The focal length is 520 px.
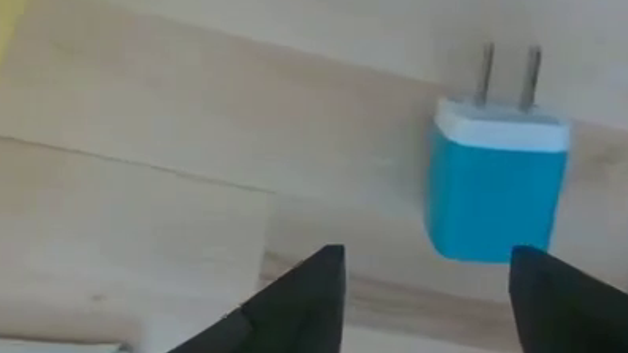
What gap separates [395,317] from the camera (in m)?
0.18

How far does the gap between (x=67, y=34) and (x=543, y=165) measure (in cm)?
13.3

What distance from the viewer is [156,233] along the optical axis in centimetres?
16.9

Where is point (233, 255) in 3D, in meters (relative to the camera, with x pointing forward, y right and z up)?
(0.171, -0.025, -0.026)

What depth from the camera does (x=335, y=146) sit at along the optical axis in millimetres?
156

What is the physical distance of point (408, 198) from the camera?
161mm

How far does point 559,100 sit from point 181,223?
0.12 metres

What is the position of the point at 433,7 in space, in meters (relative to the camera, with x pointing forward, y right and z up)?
(0.140, 0.034, 0.047)

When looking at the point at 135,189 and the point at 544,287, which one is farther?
the point at 135,189

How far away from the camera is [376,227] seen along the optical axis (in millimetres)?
165

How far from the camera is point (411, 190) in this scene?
0.16 meters

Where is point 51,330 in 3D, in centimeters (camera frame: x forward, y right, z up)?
(18.4, -8.6, -5.1)

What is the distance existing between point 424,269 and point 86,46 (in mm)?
121

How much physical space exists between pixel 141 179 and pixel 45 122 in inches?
1.20

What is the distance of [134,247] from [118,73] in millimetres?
55

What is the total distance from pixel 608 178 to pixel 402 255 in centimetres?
7.2

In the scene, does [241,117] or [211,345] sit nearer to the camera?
[211,345]

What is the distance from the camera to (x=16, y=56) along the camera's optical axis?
15.2 cm

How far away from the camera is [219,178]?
0.16 m

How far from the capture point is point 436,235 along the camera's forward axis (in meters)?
0.14

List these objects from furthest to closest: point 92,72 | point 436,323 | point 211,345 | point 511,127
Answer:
point 436,323
point 92,72
point 511,127
point 211,345

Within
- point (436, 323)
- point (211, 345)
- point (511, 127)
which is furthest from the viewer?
point (436, 323)
